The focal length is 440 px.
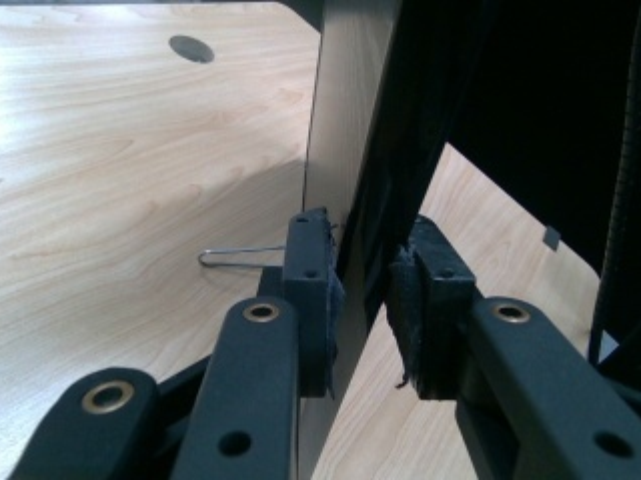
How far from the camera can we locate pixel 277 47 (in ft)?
1.824

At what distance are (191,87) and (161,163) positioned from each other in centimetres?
12.0

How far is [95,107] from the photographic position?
1.150 ft

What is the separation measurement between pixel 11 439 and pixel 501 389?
0.227m

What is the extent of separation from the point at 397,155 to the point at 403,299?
0.093 feet

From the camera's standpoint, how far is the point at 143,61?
417 mm

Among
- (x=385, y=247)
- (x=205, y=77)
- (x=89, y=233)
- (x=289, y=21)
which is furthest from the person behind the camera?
(x=289, y=21)

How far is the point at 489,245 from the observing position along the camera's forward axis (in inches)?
19.05

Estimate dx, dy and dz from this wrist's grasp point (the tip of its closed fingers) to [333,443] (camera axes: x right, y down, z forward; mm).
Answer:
(0, 122, 153)

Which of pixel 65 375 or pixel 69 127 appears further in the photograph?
pixel 69 127

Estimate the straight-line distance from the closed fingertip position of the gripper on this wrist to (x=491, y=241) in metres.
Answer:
0.422

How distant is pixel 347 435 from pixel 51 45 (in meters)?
0.399

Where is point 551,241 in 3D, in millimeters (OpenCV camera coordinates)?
(293, 1, 553)

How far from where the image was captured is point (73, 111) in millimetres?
337

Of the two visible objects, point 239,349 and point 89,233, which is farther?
point 89,233

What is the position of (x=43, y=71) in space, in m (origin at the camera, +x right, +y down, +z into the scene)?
(-0.227, -0.138, 0.349)

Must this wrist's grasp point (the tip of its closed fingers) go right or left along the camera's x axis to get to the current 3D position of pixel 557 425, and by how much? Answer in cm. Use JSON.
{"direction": "right", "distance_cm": 2.0}

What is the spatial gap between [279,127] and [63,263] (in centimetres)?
25.6

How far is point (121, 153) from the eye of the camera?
33.2 cm

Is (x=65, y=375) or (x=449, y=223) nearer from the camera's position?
(x=65, y=375)

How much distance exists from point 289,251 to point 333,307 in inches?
0.60

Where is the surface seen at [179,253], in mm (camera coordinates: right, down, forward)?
(-98, 9, 299)

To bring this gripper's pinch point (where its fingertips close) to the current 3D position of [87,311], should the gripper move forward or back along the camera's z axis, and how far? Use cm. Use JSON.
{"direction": "forward", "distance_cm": 13.6}

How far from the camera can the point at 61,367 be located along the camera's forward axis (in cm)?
22.4

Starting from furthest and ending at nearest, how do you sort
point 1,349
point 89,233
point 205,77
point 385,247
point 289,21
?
point 289,21, point 205,77, point 89,233, point 1,349, point 385,247

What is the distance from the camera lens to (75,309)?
0.804 feet

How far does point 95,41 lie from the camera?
403 mm
